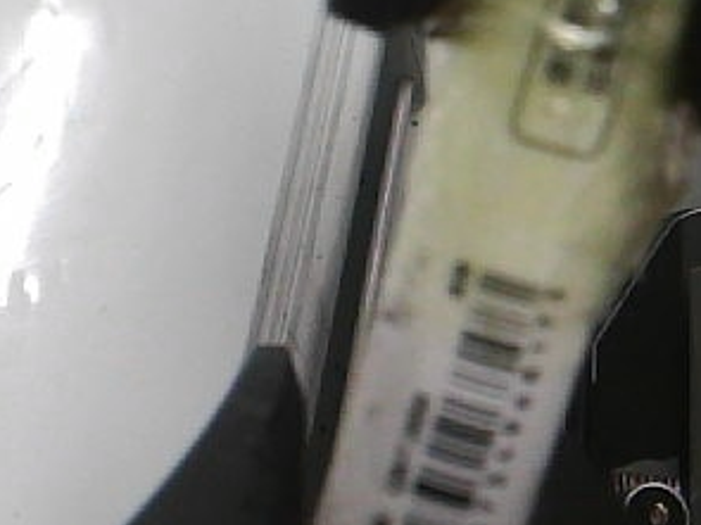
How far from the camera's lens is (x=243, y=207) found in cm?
28.1

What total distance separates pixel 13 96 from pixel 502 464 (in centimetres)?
20.5

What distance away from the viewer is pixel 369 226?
0.968 ft

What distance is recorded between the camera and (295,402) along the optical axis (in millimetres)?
101

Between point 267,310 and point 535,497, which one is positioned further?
point 267,310

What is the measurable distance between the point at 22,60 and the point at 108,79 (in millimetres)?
19

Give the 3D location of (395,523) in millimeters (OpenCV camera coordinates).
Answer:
(3, 16, 75)

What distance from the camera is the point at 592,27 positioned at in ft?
0.22

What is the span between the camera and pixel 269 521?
0.278 feet

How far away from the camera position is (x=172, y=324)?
0.27m

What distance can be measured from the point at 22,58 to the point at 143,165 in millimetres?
36

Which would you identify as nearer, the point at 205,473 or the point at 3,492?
the point at 205,473

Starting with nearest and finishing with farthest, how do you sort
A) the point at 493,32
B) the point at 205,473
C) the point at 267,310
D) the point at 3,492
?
1. the point at 493,32
2. the point at 205,473
3. the point at 3,492
4. the point at 267,310

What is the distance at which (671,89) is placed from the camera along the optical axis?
0.224ft

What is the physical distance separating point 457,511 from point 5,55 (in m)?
0.21

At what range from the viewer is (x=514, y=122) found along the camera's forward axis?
0.07 metres

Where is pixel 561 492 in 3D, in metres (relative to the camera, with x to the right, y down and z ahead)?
(0.015, 0.016, 0.087)

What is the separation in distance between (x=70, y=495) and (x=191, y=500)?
17.9 centimetres

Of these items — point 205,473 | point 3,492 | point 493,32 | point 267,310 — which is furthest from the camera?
point 267,310

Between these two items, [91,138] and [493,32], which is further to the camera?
[91,138]

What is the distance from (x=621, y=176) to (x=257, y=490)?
0.04 meters

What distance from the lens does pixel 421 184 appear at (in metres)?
0.07

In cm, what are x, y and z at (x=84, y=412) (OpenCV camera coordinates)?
(-5.7, 3.1, 25.9)
